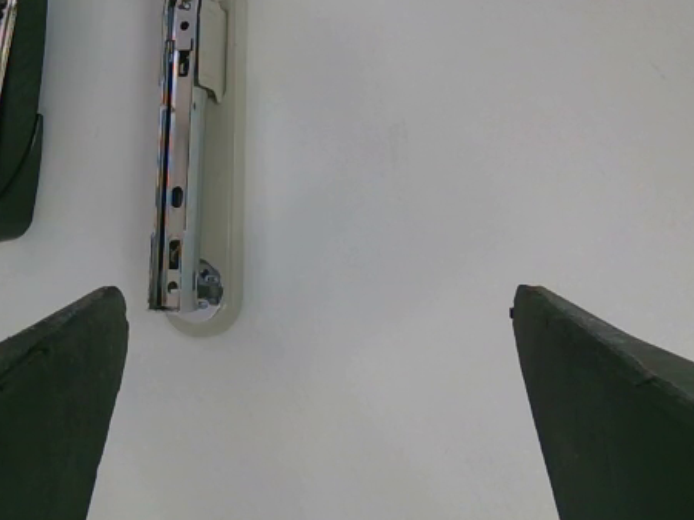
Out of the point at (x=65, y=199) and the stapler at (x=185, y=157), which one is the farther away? The farther one is the point at (x=65, y=199).
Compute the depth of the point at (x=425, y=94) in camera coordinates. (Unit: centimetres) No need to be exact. About 27 cm from the camera.
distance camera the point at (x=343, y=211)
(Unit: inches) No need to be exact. It's about 11 in away.
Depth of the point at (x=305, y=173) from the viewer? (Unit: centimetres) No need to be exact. Roughly 28 cm.
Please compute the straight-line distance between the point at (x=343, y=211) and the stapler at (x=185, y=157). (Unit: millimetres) Approximately 69 mm.
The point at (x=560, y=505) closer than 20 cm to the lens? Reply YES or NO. YES.
